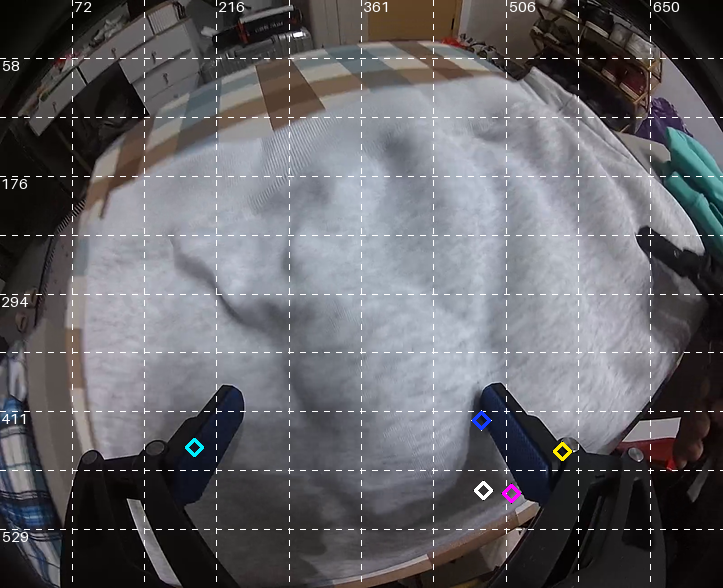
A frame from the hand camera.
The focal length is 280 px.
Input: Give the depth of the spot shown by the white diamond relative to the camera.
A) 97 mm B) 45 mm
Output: A
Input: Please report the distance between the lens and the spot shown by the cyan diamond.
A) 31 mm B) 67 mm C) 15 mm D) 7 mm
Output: B
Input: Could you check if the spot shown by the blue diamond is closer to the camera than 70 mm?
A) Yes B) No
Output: B
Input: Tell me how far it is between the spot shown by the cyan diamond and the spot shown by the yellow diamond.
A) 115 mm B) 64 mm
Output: A
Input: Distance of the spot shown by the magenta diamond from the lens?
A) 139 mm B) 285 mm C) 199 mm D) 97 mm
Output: D
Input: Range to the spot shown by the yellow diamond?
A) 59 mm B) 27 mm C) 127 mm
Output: A
